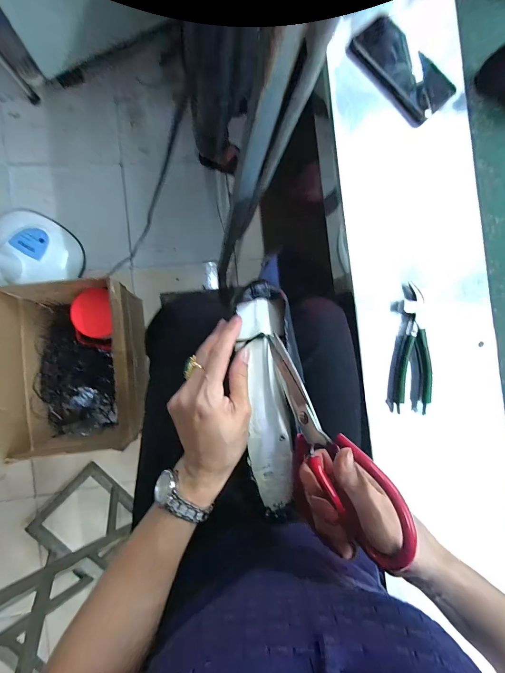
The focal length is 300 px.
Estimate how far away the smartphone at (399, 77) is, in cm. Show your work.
Edges: (363, 27), (438, 110)
True size across the view ≈ 17.1 cm
Apparent size = √((438 - 363)² + (110 - 27)²) = 112 px
Distance = focal length · true size / apparent size = 300 · 17.1 / 112 = 45.8 cm
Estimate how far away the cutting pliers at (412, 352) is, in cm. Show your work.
Edges: (417, 288), (413, 410)
True size across the view ≈ 18.4 cm
Apparent size = √((417 - 413)² + (410 - 288)²) = 122 px
Distance = focal length · true size / apparent size = 300 · 18.4 / 122 = 45.2 cm
